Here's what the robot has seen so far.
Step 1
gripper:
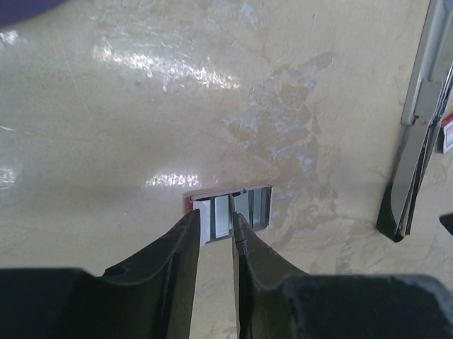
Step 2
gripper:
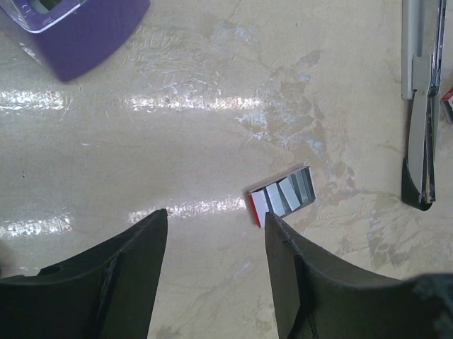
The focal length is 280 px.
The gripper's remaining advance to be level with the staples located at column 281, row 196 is 3.4in.
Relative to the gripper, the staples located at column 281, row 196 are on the right.
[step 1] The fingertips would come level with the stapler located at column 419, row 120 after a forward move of 6.2in.
